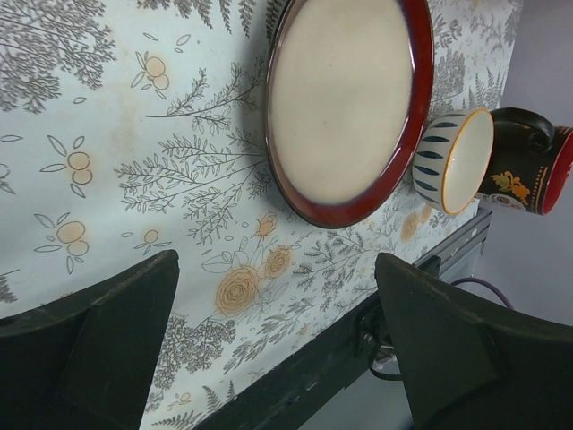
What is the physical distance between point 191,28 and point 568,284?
2.294 ft

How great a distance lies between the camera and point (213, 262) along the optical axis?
9.66 inches

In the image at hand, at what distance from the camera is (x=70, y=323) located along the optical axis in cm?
7.6

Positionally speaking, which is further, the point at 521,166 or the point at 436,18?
the point at 521,166

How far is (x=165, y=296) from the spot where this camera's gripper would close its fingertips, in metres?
0.047

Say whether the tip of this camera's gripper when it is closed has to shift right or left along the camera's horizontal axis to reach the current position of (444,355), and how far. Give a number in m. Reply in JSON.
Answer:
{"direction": "right", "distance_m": 0.043}

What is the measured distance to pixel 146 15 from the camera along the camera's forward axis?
6.68 inches

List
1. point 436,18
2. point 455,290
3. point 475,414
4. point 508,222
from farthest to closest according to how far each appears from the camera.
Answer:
point 508,222
point 436,18
point 455,290
point 475,414

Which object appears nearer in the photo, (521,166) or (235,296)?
(235,296)

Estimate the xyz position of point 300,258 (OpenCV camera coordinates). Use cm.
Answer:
(1.8, 3.5, 30.9)

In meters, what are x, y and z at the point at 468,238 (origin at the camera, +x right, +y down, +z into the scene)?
(0.330, 0.036, 0.608)

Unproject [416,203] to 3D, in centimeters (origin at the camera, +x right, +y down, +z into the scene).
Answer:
(16.9, -1.8, 43.0)

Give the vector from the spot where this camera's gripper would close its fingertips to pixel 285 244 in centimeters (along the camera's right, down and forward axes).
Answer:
(0.6, 0.3, 14.1)

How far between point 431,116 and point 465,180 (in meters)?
0.079

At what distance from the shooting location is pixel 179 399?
0.264 m

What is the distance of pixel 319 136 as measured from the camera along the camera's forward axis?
0.278 metres

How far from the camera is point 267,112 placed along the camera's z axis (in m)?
0.211

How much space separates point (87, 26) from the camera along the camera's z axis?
155 mm

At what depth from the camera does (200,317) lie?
253mm

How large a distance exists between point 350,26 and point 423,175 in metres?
0.167

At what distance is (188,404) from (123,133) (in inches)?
8.31

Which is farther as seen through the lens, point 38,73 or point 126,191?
point 126,191

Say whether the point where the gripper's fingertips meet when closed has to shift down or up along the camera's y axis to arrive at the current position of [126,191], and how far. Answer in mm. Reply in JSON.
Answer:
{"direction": "up", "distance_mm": 33}

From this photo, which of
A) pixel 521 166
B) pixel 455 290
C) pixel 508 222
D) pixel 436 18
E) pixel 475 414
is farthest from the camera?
pixel 508 222

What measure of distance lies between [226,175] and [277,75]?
7.5 centimetres

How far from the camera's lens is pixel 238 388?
0.309 m
